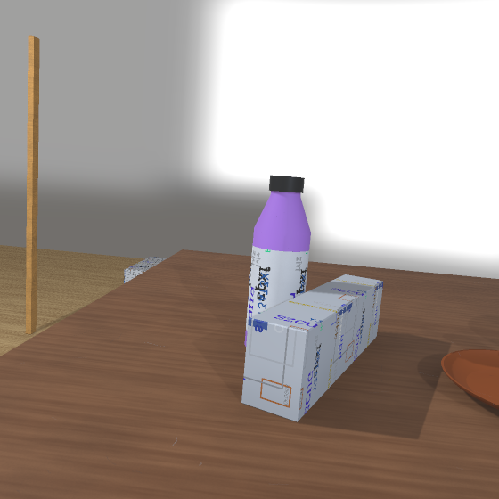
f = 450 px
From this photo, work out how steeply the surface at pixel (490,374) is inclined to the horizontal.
0°
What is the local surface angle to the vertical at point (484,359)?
63°
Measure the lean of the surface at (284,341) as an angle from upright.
0°
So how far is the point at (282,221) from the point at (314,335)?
0.119 m
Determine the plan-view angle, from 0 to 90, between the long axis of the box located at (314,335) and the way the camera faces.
28°
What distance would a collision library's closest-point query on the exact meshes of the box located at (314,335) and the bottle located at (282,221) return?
0.007 m
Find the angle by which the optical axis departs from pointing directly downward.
82°
